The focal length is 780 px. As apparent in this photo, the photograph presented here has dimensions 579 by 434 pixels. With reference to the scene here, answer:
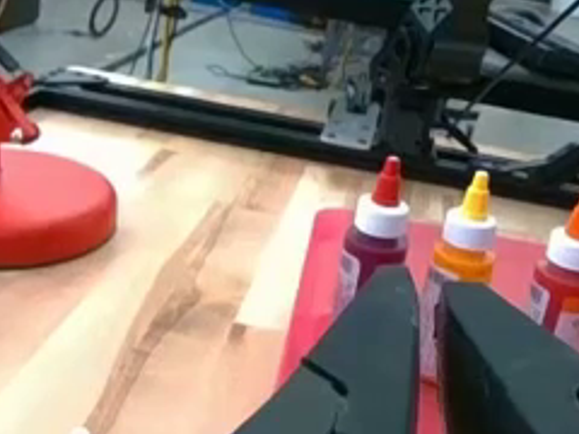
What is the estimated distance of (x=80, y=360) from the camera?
414mm

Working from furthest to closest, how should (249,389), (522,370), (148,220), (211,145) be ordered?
(211,145) → (148,220) → (249,389) → (522,370)

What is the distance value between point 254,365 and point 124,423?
0.269 feet

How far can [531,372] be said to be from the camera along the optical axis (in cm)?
7.3

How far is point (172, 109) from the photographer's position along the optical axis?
788mm

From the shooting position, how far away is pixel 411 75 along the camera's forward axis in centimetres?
72.0

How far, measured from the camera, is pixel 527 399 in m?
0.07

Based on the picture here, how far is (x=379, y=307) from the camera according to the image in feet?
0.29

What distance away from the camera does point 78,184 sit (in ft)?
1.81

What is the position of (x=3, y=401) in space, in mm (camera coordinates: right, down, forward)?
(-130, 84, 377)

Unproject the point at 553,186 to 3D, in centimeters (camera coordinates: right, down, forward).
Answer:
(26.0, -2.9, 74.6)

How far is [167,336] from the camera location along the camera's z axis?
17.53 inches

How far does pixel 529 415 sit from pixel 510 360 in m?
0.01

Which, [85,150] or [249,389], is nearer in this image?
[249,389]

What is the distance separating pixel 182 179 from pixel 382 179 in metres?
0.28

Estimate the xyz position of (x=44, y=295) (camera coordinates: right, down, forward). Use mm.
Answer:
(-139, 44, 465)

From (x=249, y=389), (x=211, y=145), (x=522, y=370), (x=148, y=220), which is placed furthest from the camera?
(x=211, y=145)

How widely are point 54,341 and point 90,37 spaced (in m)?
3.73

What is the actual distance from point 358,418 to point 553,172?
721mm

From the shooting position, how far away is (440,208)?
69.7cm

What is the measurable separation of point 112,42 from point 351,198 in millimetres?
3413

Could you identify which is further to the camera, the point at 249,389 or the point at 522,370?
the point at 249,389
